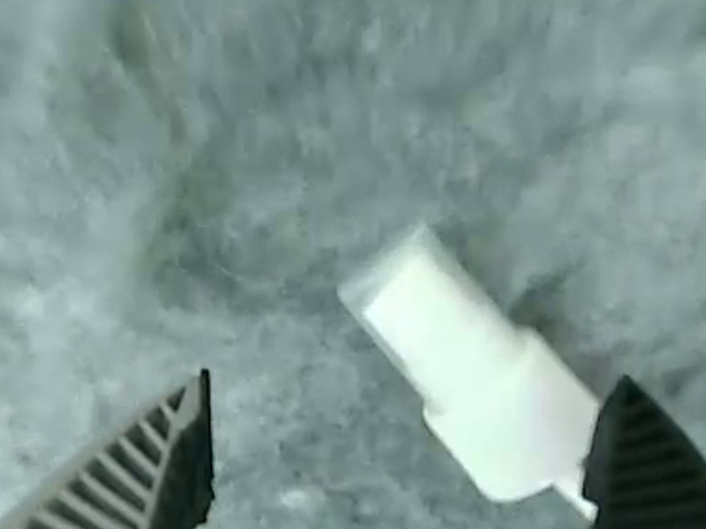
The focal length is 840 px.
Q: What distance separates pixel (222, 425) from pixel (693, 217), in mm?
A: Approx. 85 millimeters.
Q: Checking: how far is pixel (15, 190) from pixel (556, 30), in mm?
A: Approx. 90 millimeters.
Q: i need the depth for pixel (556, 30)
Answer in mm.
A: Approx. 135 millimeters.
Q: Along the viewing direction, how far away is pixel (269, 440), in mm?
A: Approx. 144 millimeters.
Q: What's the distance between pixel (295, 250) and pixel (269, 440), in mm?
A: Approx. 34 millimeters.
